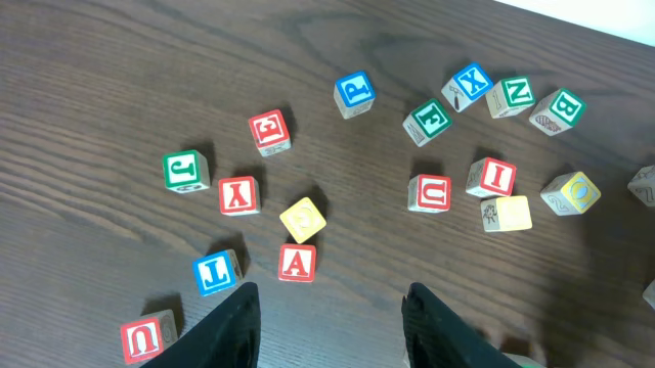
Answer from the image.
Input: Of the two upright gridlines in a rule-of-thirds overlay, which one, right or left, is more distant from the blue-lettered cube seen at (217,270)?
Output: right
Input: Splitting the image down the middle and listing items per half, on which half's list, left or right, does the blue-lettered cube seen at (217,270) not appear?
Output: right
